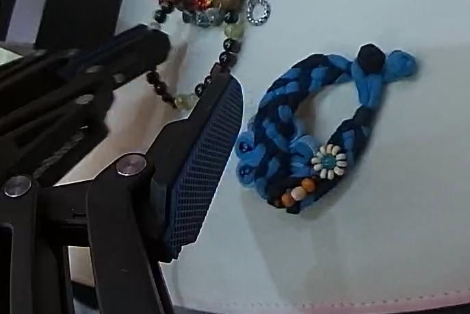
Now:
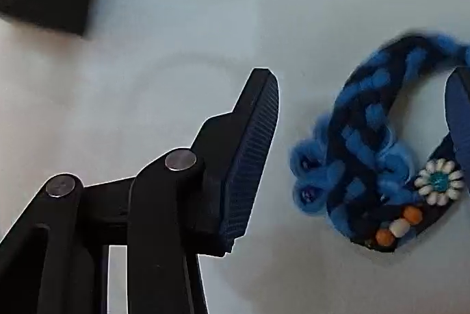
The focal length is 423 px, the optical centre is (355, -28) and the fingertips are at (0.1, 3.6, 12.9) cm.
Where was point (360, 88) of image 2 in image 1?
[275, 94]
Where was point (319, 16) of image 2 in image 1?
[261, 48]
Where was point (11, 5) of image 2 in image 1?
[41, 51]
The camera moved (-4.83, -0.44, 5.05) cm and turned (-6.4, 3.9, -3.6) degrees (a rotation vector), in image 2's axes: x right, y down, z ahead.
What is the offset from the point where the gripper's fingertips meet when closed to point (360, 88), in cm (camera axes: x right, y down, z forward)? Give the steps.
Same point in image 1: (275, 94)
Lens distortion: small
With the camera's turn undone = (275, 94) rotated by (6.4, -3.9, 3.6) degrees = (241, 40)
Parallax in x = 241 - 360 = -119 px
Pixels from centre = 241 - 355 = -114 px
Depth = (focal length · move right - pixels from centre · move ahead) / parallax = (423 · (-4.83) - (-114) · 5.05) / (-119) = (-2043.09 - (-575.7)) / (-119) = -1467.39 / (-119) = 12.3 cm
Right of the camera = (x - centre x) · depth / focal length = (360 - 355) · 12.3 / 423 = 0.1 cm
Down from the camera = (y - centre y) · depth / focal length = (88 - (-28)) · 12.3 / 423 = 3.4 cm
Offset = (right, down, depth) - fingertips = (0.1, 3.4, 12.3) - (0.1, 3.6, 12.9) = (0.0, -0.2, -0.6) cm
Between the fingers? yes
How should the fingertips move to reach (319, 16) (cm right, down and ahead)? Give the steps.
Same point in image 1: (261, 48)
Lens distortion: small
With the camera's turn undone = (261, 48) rotated by (6.4, -3.9, 3.6) degrees = (229, -6)
Parallax in x = 229 - 319 = -90 px
Pixels from centre = 229 - 355 = -126 px
Depth = (focal length · move right - pixels from centre · move ahead) / parallax = (423 · (-4.83) - (-126) · 5.05) / (-90) = (-2043.09 - (-636.3)) / (-90) = -1406.79 / (-90) = 15.6 cm
Right of the camera = (x - centre x) · depth / focal length = (319 - 355) · 15.6 / 423 = -1.3 cm
Down from the camera = (y - centre y) · depth / focal length = (16 - (-28)) · 15.6 / 423 = 1.6 cm
Offset = (right, down, depth) - fingertips = (-1.3, 1.6, 15.6) - (0.1, 3.6, 12.9) = (-1.4, -2.0, 2.7) cm
Between the fingers? no
